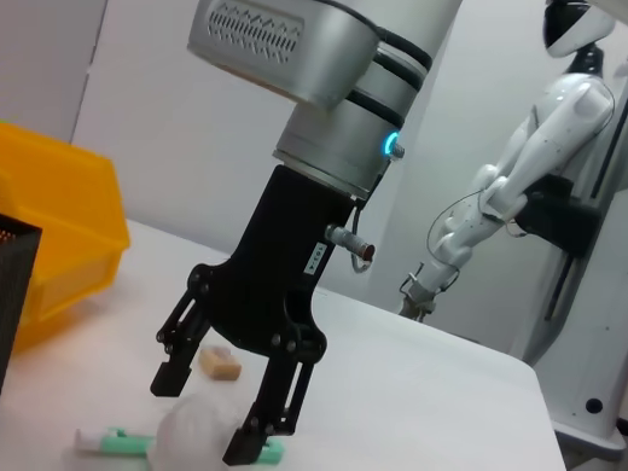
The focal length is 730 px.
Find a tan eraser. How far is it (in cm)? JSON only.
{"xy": [219, 362], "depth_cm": 54.4}
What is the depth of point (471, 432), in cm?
58.9
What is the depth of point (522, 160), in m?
1.945
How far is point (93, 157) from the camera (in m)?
0.585
